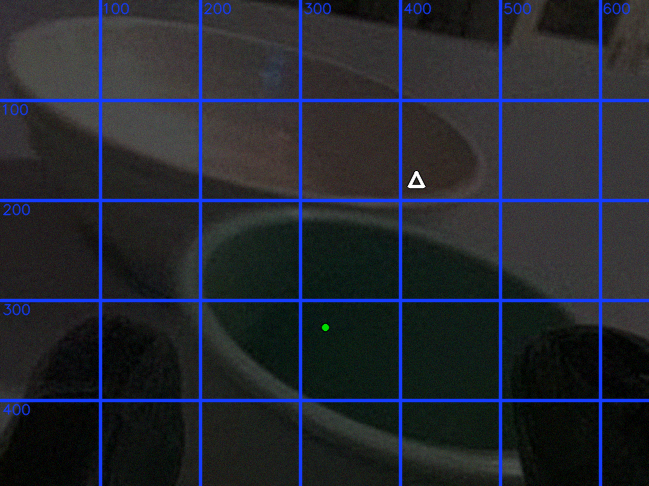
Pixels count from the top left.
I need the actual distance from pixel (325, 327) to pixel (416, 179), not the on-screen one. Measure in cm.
roughly 13.7 cm

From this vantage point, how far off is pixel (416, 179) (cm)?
roughly 33.1 cm

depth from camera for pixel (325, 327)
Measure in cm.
roughly 20.5 cm

